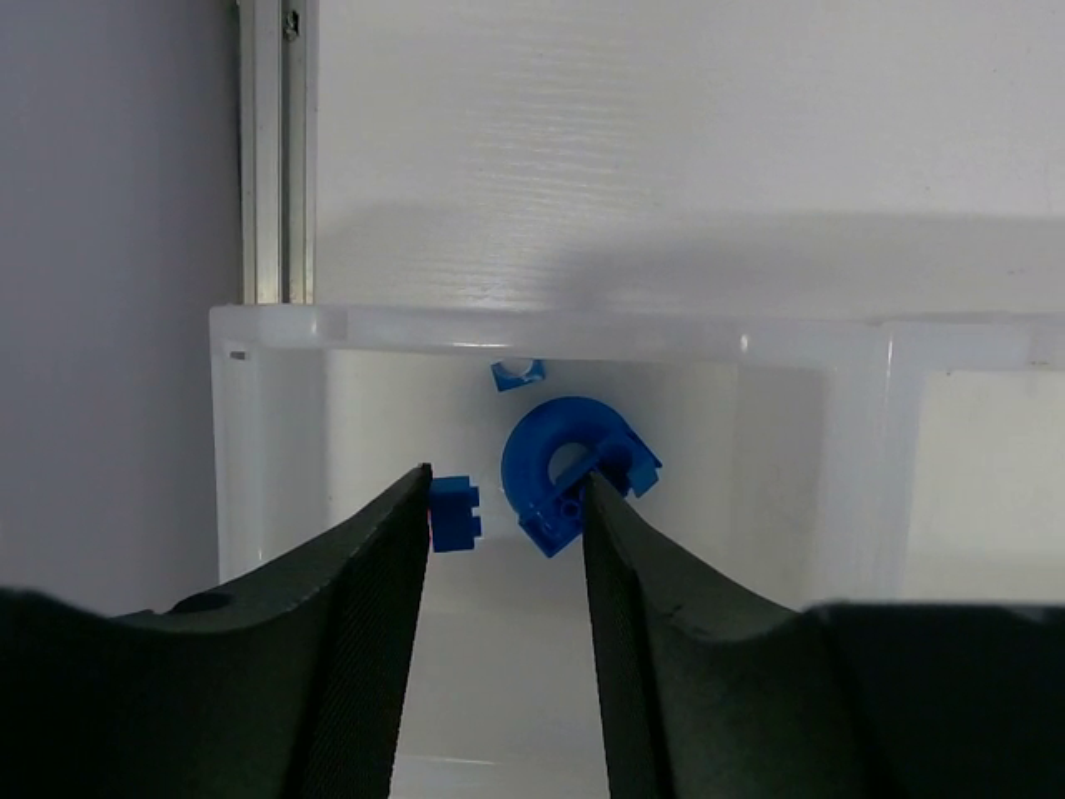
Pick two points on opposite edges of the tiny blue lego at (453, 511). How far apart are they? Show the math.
True size: about 1.6 cm
Endpoints: (452, 476), (456, 549)
Size in the image = sqrt((456 - 452)^2 + (549 - 476)^2) = 73 px
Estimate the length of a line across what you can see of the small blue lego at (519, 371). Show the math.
True size: about 1.8 cm
Endpoints: (495, 377), (545, 365)
Size in the image = sqrt((545 - 495)^2 + (377 - 365)^2) = 51 px
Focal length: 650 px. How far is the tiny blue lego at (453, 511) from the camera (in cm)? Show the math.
Distance = focal length * true size / size in the image = 650 * 1.6 / 73 = 14.2 cm
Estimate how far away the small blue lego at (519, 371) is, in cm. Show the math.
Distance = focal length * true size / size in the image = 650 * 1.8 / 51 = 22.9 cm
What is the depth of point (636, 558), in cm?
9.3
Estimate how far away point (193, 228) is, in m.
0.222
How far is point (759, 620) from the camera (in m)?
0.069
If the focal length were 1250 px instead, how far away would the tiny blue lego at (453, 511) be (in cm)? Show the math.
Distance = focal length * true size / size in the image = 1250 * 1.6 / 73 = 27.4 cm
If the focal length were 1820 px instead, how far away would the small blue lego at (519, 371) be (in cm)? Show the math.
Distance = focal length * true size / size in the image = 1820 * 1.8 / 51 = 64.2 cm
